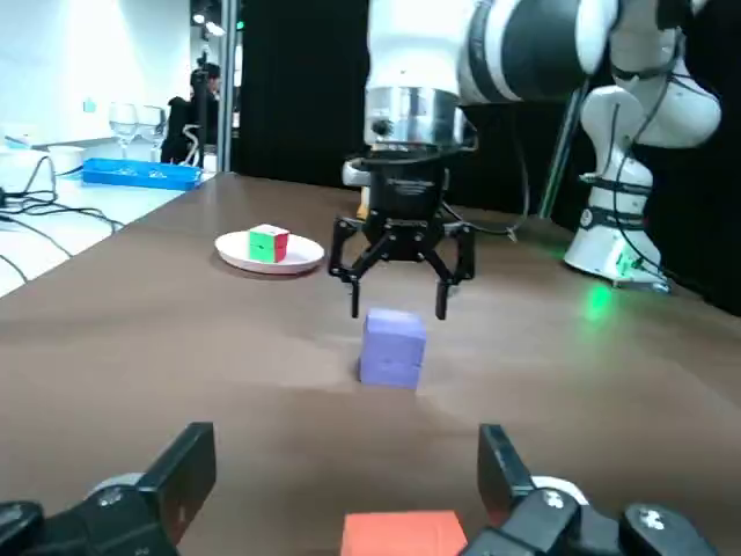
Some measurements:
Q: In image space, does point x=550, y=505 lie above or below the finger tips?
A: below
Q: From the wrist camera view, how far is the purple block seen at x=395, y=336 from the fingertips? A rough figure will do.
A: 290 mm
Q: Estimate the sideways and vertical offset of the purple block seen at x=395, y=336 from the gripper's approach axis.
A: right 26 mm / down 37 mm
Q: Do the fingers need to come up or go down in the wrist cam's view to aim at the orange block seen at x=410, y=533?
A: down
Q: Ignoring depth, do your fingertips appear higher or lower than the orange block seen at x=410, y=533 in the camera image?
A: higher
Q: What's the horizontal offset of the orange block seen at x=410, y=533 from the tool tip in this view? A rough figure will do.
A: right 27 mm
